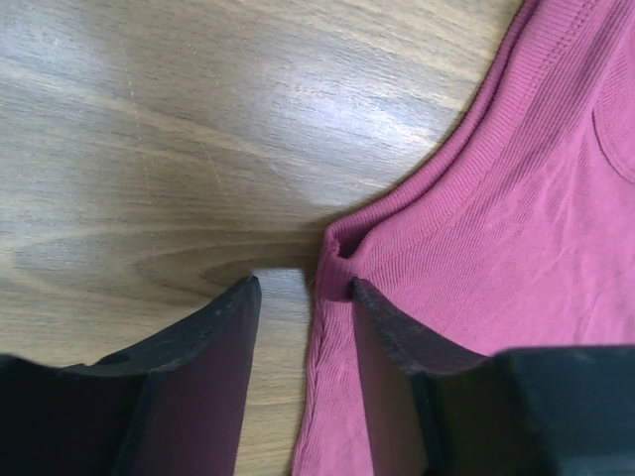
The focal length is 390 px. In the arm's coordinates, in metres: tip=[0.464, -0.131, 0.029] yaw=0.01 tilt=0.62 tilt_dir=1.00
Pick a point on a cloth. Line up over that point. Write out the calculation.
Cloth: pixel (516, 198)
Going straight down, the gripper lands at: (296, 274)
Error right in the image ≈ 0.104 m
Error up in the image ≈ 0.024 m
Image right, in the arm's axes = (cos(yaw), sin(yaw)) = (cos(0.01), sin(0.01)) = (1.000, 0.010)
Image up, in the arm's axes = (-sin(yaw), cos(yaw)) = (-0.010, 1.000)
Move = error right · image right + error up · image up = 0.104 · (1.000, 0.010) + 0.024 · (-0.010, 1.000) = (0.104, 0.025) m
New position = tip + move = (0.464, -0.131) + (0.104, 0.025) = (0.568, -0.106) m
Distance to move = √(0.104² + 0.025²) = 0.107 m
Lined up to begin with (within 0.02 m)? 0.107 ≥ 0.02, so no
